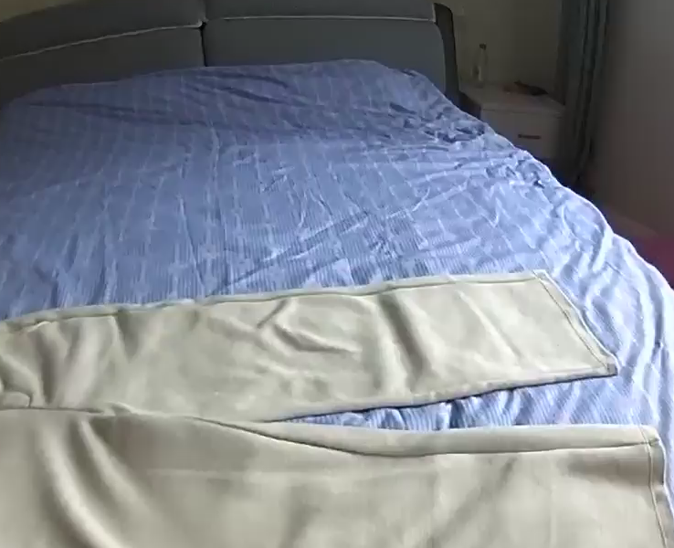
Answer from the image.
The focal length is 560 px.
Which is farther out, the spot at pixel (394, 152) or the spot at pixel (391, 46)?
Looks like the spot at pixel (391, 46).
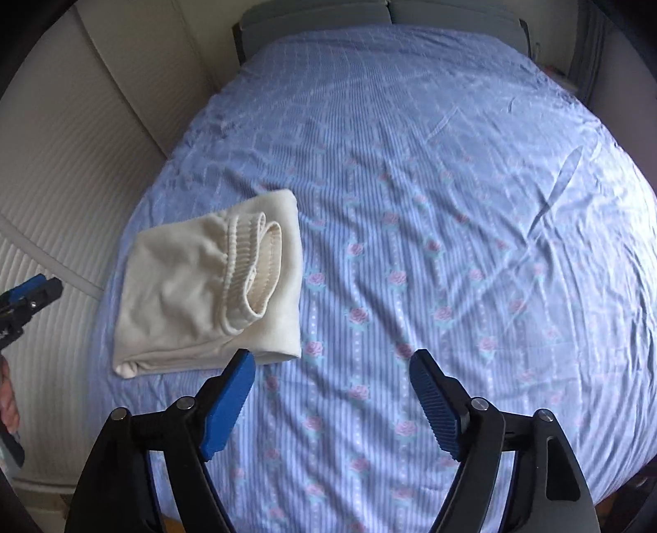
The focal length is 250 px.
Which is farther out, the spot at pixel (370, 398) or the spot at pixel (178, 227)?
Looks like the spot at pixel (178, 227).
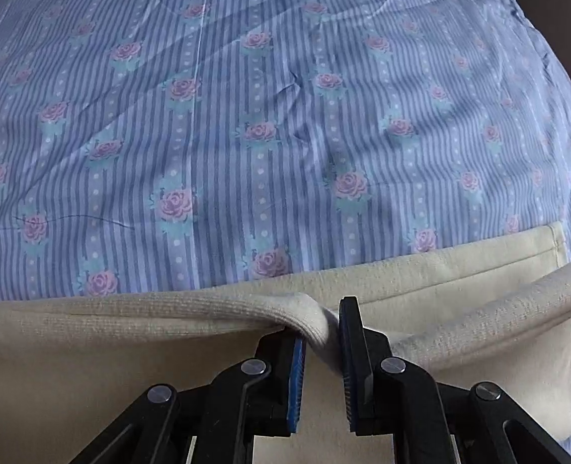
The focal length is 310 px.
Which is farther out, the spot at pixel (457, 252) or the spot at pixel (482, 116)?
Looks like the spot at pixel (482, 116).
